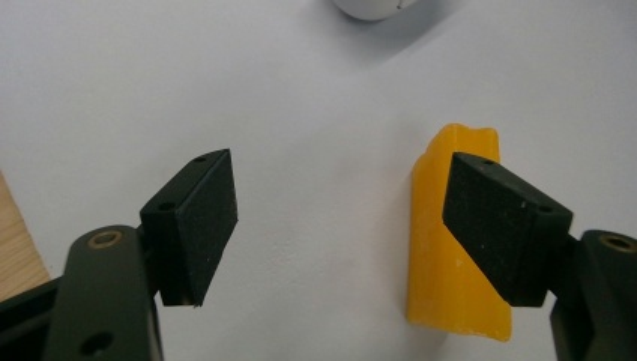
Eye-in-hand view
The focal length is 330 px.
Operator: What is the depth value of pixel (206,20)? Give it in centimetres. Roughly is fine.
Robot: 28 centimetres
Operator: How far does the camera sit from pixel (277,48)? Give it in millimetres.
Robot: 271 millimetres
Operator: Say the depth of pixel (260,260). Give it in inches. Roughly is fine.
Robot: 8 inches
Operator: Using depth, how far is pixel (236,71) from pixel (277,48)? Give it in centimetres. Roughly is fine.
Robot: 4 centimetres
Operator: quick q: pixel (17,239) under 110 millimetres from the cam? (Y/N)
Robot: N
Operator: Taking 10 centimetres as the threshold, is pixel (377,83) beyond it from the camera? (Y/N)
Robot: Y
